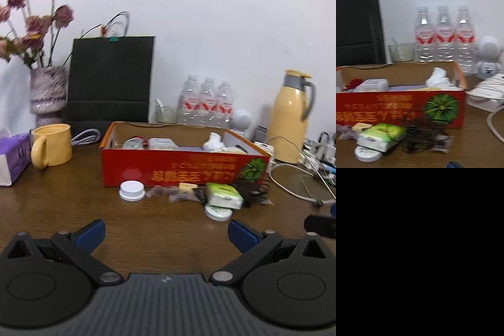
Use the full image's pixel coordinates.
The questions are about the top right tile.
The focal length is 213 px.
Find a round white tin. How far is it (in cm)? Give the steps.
Position in the image: (367, 154)
Edge pixels: (354, 151), (379, 159)
Size in pixels = √((379 − 354)² + (159 − 151)²) = 26 px
Real size ≈ 4.0 cm
Depth = focal length × real size ÷ size in pixels = 213 × 4.0 ÷ 26 = 32.8 cm
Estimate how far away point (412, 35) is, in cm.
66.9
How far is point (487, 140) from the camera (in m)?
0.314
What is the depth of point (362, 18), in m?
0.569
